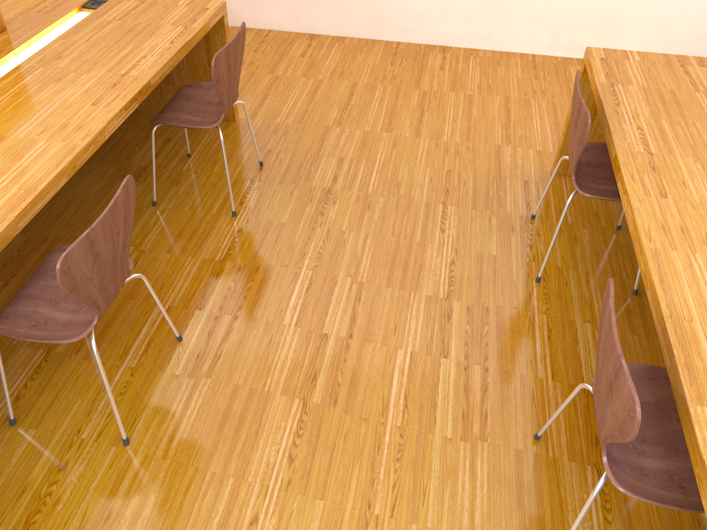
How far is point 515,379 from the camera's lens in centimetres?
200

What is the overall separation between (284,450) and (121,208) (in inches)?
32.3

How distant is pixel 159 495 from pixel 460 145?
2.18 meters

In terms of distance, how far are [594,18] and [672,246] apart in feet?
9.06

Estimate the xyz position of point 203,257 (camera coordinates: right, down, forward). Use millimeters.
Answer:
(-593, -29, 2416)

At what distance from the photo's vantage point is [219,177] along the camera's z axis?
2844 mm

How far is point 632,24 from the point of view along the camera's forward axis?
3.80m

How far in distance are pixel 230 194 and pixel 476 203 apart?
42.4 inches

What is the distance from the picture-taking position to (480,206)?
272 centimetres

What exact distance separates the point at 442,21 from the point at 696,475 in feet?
11.4

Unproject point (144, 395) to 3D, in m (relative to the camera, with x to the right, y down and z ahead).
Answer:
(-0.66, 0.41, 1.92)

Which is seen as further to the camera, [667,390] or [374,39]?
[374,39]

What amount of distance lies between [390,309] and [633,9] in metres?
2.78

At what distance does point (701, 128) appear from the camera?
206 centimetres

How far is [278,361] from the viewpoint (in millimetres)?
2036

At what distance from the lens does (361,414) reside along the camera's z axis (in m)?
1.89

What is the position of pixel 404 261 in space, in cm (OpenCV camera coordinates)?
(20, -1, 243)

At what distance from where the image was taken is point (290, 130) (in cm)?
319

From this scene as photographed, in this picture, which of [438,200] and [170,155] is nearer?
[438,200]

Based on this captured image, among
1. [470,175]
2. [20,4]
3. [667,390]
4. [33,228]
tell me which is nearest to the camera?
[667,390]

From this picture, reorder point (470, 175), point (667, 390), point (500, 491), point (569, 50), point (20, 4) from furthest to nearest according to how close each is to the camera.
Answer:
point (569, 50), point (20, 4), point (470, 175), point (500, 491), point (667, 390)

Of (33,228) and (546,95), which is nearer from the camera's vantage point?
(33,228)

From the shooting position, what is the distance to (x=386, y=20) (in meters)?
4.04
